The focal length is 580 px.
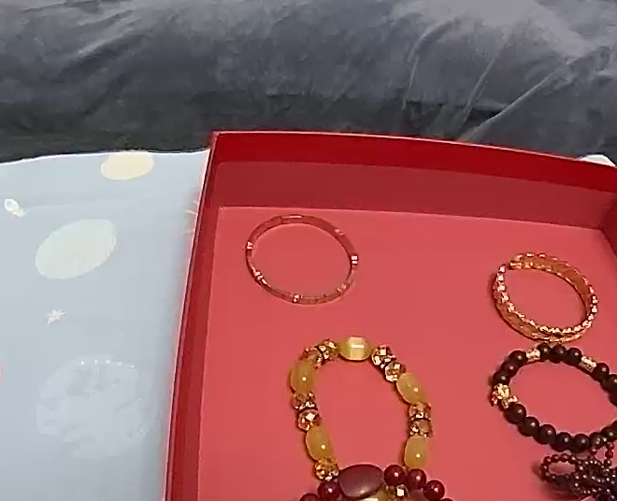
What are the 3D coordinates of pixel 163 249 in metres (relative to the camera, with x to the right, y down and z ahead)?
(-0.075, -0.003, 0.293)

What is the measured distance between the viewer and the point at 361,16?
2.484 ft

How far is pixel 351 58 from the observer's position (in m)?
0.75

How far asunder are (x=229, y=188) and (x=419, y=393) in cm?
15.2

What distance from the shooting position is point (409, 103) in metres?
0.77

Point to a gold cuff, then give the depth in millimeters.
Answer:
(539, 325), 256 millimeters

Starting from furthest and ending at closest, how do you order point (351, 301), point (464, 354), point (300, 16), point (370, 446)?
point (300, 16) → point (351, 301) → point (464, 354) → point (370, 446)

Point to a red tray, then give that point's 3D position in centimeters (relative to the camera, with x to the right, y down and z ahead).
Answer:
(451,154), at (7.5, -5.4, 30.3)

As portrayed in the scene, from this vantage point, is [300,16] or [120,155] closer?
[120,155]

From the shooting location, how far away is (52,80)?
0.73m

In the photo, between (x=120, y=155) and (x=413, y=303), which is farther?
(x=120, y=155)

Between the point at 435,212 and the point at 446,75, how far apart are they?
0.50 m

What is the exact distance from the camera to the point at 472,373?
0.24 metres

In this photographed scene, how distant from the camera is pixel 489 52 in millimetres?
757

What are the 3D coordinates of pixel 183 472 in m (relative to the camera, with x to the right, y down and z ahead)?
(-0.041, 0.068, 0.170)

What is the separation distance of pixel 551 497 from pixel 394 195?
181mm

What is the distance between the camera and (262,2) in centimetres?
75.5

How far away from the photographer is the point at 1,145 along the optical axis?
76.0 centimetres

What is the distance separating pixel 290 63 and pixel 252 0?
4.62 inches

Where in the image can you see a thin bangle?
(297, 295)
